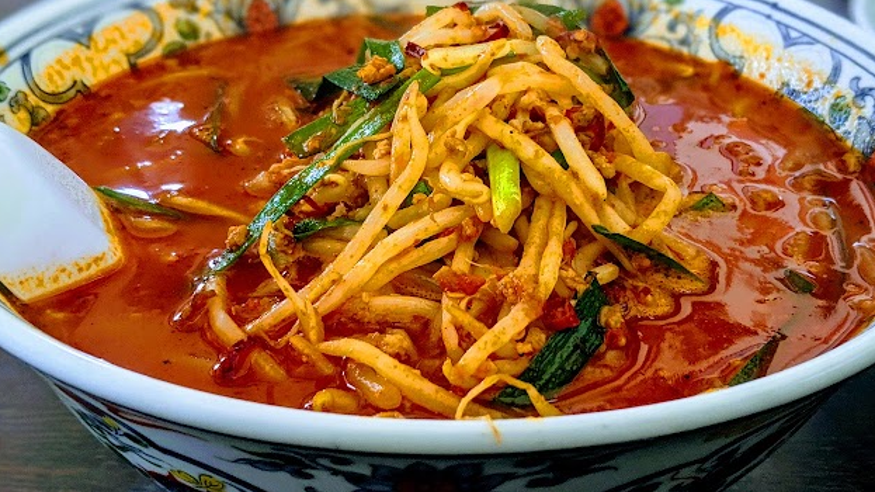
What's the z-distance of the green leafy vegetable @ column 320, row 166 from the camera (metres)?

~0.290 meters.

